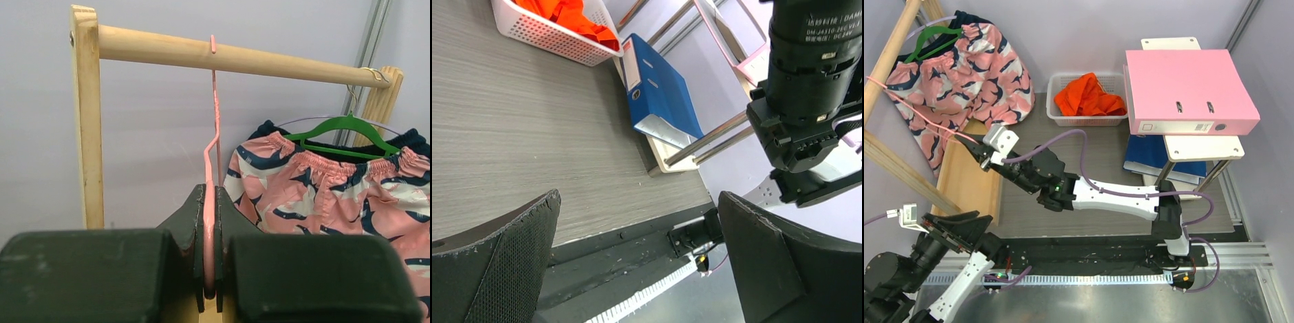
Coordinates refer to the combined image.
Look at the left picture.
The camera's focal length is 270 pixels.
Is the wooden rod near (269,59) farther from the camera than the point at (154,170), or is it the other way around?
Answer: I'd go with the point at (154,170).
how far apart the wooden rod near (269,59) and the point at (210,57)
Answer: 0.083m or so.
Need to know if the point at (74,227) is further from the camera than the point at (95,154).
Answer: yes
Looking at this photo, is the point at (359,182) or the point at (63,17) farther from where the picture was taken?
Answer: The point at (359,182) is the farther one.
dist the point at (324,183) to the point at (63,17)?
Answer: Approximately 0.488m.
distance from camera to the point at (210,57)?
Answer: About 0.280m from the camera.
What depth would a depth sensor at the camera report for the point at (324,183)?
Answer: I'd say 0.500m.
